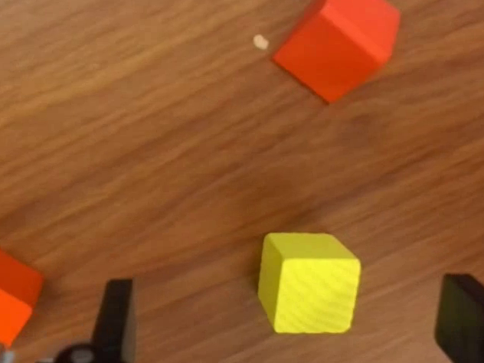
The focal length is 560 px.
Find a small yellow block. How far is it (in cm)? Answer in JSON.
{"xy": [311, 267], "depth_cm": 19.4}
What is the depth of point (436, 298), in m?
0.241
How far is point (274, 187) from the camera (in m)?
0.218
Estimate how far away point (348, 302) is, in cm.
19.9
